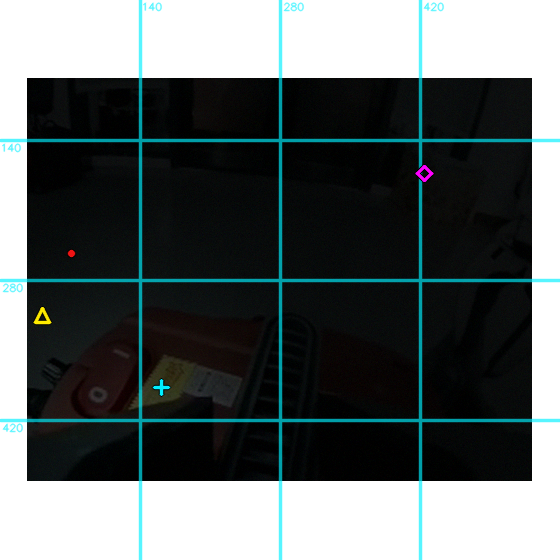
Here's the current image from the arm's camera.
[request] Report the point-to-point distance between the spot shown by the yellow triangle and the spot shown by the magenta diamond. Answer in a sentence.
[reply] They're about 231.7 centimetres apart.
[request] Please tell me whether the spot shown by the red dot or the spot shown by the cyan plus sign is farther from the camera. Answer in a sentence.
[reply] I think the spot shown by the red dot.
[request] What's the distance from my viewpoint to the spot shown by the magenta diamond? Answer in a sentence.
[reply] Its depth is about 176.0 centimetres.
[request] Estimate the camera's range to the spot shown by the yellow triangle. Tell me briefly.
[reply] Roughly 65.4 centimetres from the viewpoint.
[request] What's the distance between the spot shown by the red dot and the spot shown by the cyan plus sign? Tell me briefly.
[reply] About 111.7 centimetres apart.
